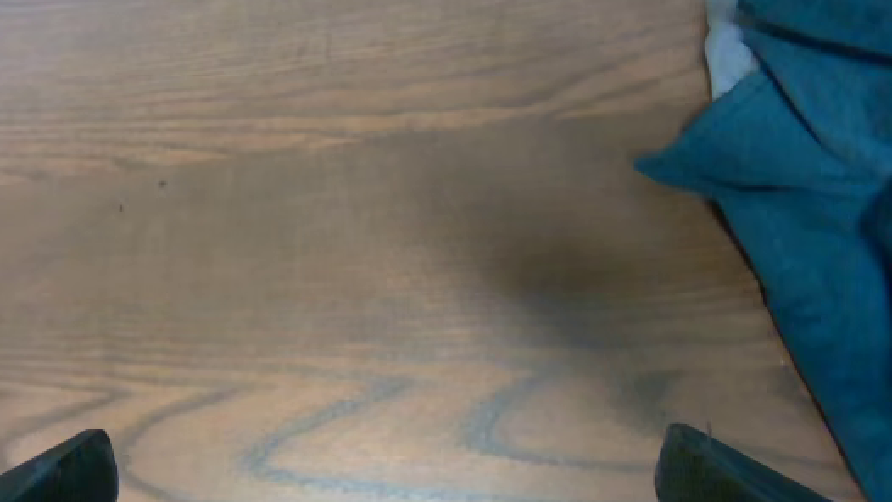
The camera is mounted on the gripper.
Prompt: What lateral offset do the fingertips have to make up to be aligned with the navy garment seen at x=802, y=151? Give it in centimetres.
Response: 25.2 cm to the right.

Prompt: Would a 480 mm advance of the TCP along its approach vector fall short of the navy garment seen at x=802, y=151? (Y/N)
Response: N.

